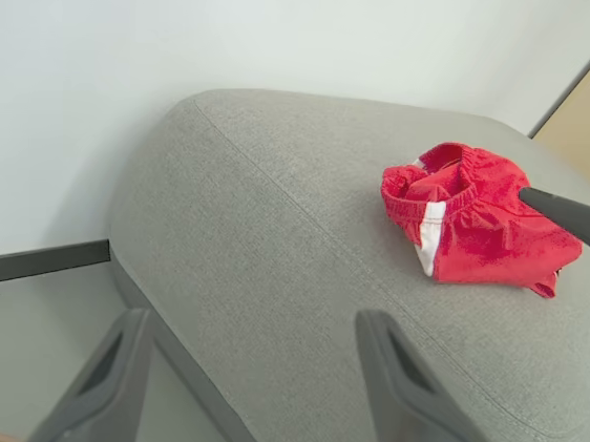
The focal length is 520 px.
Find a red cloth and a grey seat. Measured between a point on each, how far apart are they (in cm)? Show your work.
Red cloth: at (486, 241), depth ≈ 45.3 cm
Grey seat: at (261, 249), depth ≈ 49.5 cm
Gap in the image plane ≈ 19.8 cm
Depth gap = 49.5 − 45.3 = 4.2 cm
Total distance = √(gap in the image plane² + depth gap²) = √(19.8² + 4.2²) = 20.2 cm
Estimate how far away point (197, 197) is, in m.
0.54
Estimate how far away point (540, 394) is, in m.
0.41
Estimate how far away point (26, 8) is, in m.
0.45
